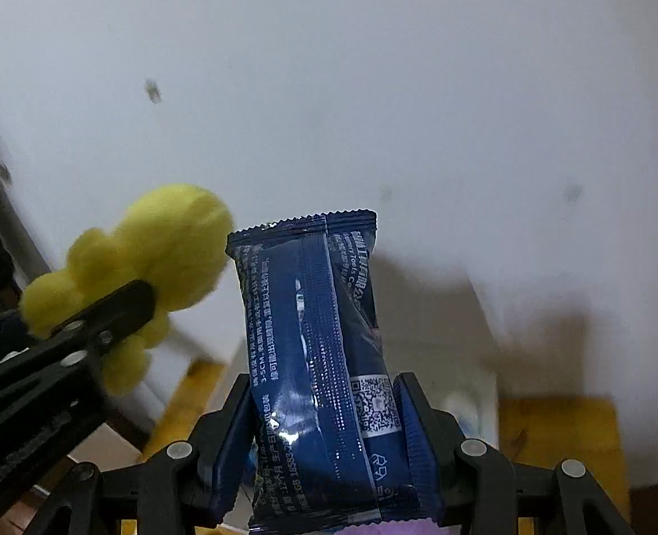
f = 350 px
If you measured from the camera, how much farther would the wooden tabletop seen at (565, 435) be than the dark blue snack packet seen at (317, 373)? Answer: approximately 22.1 centimetres
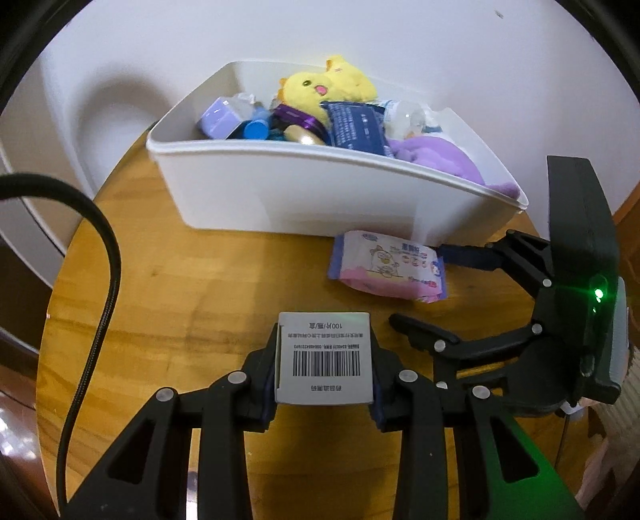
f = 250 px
If you measured from the camera, how much farther would the dark blue packet seen at (354, 126) be than the barcode seen at (325, 358)? Answer: approximately 8.2 centimetres
